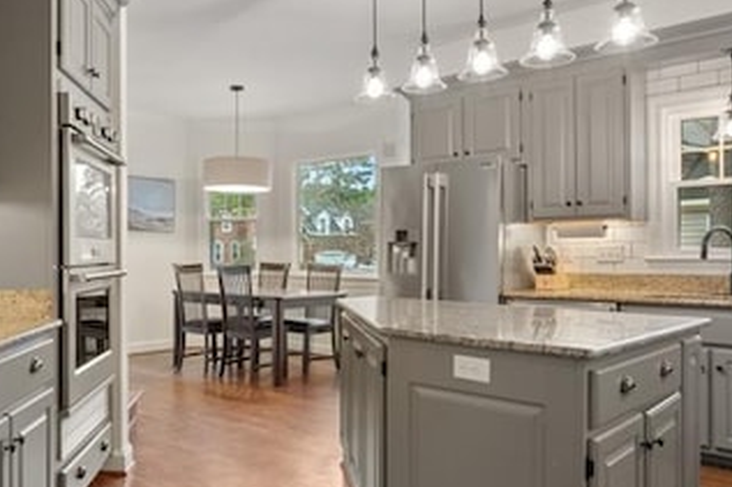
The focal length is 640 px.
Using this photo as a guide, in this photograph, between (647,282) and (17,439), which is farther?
(647,282)

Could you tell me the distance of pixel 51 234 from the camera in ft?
7.20

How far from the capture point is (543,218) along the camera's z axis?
458 centimetres

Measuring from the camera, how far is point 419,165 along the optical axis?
480 centimetres

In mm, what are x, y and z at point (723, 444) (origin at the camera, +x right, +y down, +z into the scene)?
(1776, 1039, 3709)

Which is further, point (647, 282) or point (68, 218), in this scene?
point (647, 282)

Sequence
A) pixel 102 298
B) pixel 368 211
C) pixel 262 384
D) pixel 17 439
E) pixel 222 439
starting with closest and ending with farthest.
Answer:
pixel 17 439 → pixel 102 298 → pixel 222 439 → pixel 262 384 → pixel 368 211

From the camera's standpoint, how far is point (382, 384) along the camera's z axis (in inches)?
87.1

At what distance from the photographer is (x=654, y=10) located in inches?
167

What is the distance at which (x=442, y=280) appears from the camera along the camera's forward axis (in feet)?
14.9

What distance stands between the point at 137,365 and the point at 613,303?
4217 millimetres

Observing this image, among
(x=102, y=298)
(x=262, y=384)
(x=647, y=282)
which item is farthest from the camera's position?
(x=262, y=384)

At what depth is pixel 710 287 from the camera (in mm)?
4320

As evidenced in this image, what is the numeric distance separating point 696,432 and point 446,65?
315 centimetres

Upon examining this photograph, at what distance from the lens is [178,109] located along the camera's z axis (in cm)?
691

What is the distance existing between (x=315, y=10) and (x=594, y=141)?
1968 millimetres

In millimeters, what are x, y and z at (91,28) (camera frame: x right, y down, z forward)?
(-1236, -966, 2697)

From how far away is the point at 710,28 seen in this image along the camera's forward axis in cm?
404

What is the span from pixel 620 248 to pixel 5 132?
392 centimetres

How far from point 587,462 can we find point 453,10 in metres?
3.34

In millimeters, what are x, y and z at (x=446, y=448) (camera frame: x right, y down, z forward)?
(226, 629, 2029)

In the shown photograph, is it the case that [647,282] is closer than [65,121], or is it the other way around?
[65,121]

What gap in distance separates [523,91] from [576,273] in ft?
4.33
